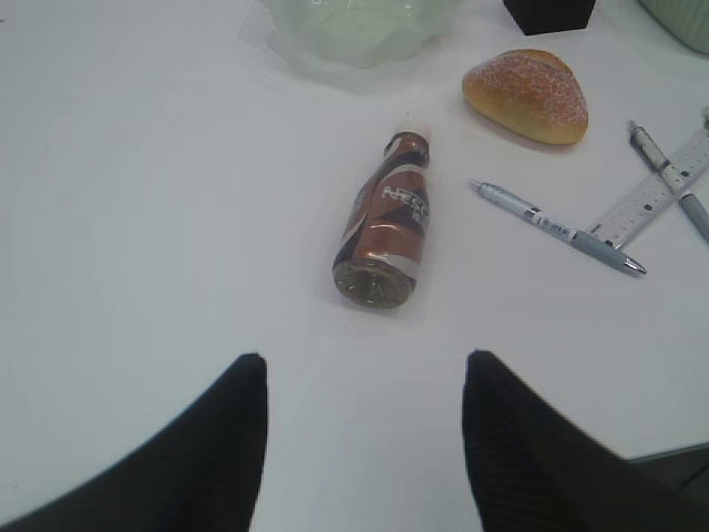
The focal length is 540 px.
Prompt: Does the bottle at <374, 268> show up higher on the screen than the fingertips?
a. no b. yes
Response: b. yes

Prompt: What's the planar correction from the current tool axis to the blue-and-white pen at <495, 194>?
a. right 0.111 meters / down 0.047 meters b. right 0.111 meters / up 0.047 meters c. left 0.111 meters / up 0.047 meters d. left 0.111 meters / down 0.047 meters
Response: a. right 0.111 meters / down 0.047 meters

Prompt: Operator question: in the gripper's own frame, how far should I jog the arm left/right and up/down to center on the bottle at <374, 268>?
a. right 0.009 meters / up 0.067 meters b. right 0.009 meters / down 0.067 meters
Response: b. right 0.009 meters / down 0.067 meters

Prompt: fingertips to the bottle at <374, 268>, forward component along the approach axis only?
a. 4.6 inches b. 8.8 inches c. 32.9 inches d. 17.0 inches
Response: b. 8.8 inches

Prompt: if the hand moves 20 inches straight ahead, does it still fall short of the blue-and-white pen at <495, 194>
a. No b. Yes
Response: a. No

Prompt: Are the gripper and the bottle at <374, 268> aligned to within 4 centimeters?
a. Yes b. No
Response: b. No

